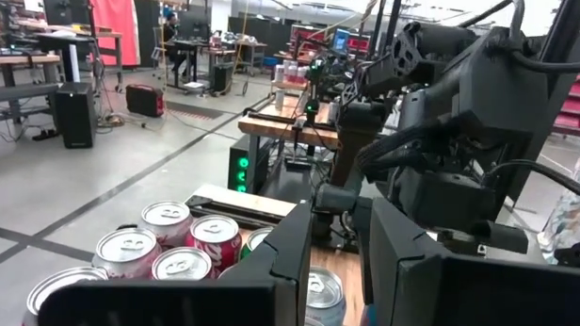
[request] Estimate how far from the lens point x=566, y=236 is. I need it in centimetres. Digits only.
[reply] 227.5
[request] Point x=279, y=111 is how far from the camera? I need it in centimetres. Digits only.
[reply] 209.4
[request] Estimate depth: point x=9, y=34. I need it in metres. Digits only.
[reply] 3.126
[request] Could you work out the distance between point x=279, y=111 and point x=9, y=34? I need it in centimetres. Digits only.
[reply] 309.6
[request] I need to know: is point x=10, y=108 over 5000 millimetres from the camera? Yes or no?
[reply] No.
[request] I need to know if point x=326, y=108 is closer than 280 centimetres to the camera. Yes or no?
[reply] Yes.
